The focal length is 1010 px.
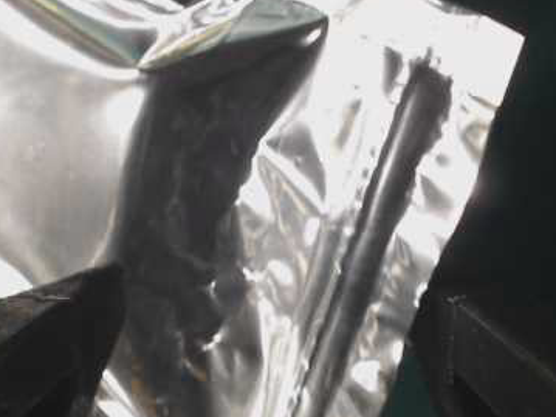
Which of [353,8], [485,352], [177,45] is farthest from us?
[177,45]

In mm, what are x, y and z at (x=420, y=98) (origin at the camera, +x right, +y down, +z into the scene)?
(21, -16, 151)

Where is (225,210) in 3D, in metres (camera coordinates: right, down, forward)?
(-0.009, 0.000, 0.182)

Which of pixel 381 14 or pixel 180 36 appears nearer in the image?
pixel 381 14

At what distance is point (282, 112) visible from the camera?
0.553 ft

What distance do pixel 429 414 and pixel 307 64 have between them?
0.200 feet

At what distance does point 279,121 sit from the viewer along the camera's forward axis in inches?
6.65

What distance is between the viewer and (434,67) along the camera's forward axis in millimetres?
149

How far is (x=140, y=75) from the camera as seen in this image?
0.184 m

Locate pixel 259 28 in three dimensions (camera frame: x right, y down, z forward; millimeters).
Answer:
(-3, -30, 167)

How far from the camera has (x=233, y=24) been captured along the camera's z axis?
0.170 m

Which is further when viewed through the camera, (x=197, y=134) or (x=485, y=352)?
(x=197, y=134)

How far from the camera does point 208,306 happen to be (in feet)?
0.606

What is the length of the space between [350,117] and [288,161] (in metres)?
0.015

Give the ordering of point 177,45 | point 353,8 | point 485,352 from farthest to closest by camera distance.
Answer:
point 177,45 > point 353,8 > point 485,352

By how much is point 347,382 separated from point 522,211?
0.041m

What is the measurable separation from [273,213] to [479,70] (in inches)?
1.77

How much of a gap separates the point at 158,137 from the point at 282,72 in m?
0.030

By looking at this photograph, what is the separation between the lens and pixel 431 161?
0.498 ft

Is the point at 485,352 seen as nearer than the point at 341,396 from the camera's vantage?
Yes

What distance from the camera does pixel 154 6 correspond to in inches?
7.26

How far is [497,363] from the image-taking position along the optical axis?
13.2cm
